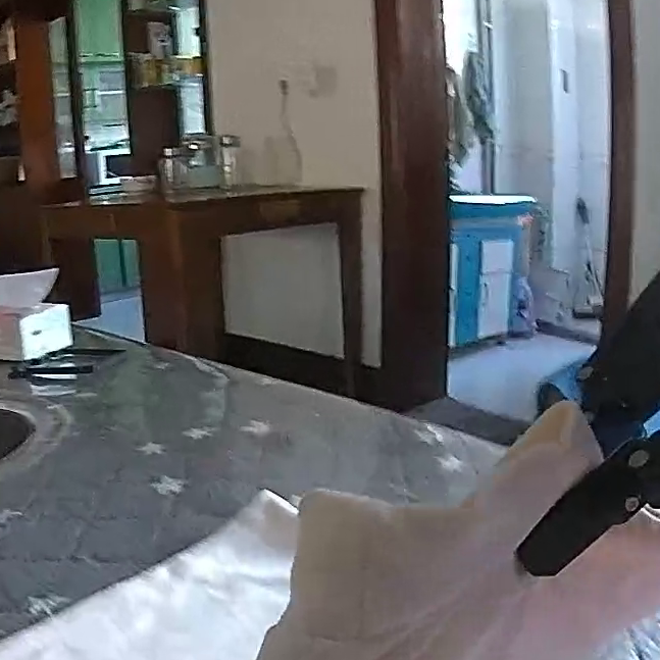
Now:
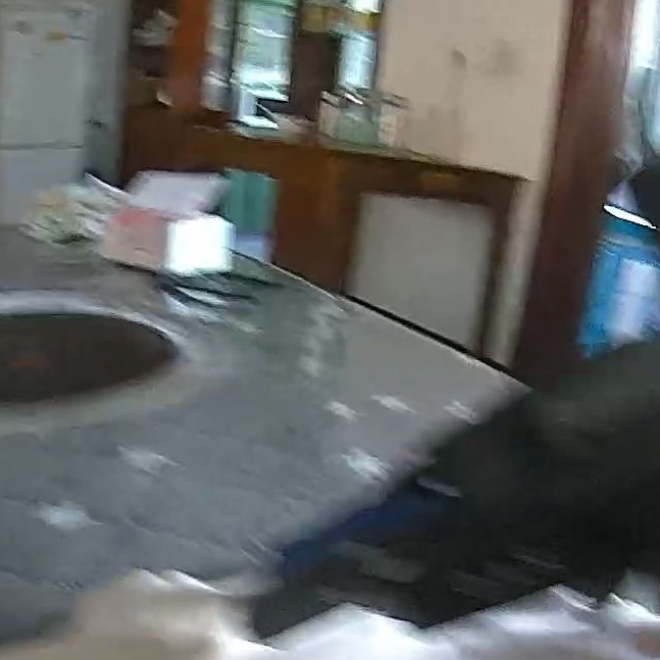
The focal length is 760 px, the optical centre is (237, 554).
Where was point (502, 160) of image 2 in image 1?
[340, 175]
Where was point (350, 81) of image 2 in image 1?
[189, 127]
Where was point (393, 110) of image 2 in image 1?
[228, 150]
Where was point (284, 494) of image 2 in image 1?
[101, 518]
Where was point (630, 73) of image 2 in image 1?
[452, 64]
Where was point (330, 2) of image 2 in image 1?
[161, 56]
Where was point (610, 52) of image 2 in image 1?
[424, 49]
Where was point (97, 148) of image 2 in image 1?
out of view
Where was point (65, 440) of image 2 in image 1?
out of view
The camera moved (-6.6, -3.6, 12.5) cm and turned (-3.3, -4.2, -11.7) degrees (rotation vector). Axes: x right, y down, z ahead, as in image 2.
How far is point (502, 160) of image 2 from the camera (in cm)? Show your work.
In image 1: (340, 175)
Lens distortion: too large to triangulate
Estimated depth ≈ 206.3 cm
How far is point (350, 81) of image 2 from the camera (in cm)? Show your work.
In image 1: (189, 127)
Lens distortion: too large to triangulate
Estimated depth ≈ 280.7 cm
